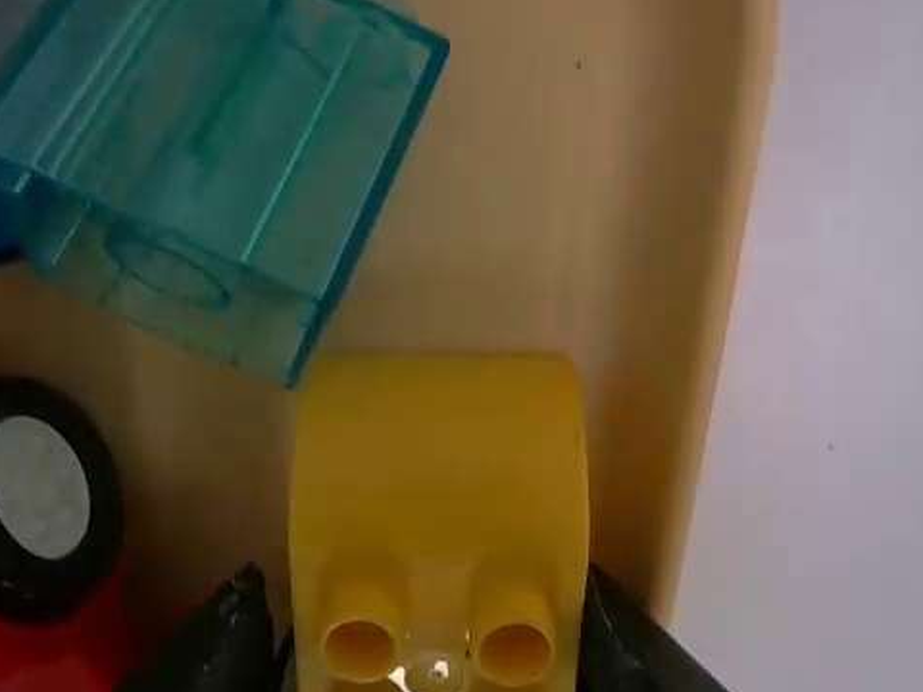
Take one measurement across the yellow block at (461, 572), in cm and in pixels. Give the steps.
Actual size ~ 3.0 cm
Edge pixels: (291, 572), (585, 572)
Size in pixels = 585 - 291 = 294 px
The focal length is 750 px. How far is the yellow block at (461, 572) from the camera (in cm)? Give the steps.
Distance = focal length * actual size / size in pixels = 750 * 3.0 / 294 = 7.7 cm
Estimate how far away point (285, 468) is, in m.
0.101
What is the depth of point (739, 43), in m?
0.082
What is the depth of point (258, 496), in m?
0.102
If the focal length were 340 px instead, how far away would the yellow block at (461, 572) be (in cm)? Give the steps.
Distance = focal length * actual size / size in pixels = 340 * 3.0 / 294 = 3.5 cm
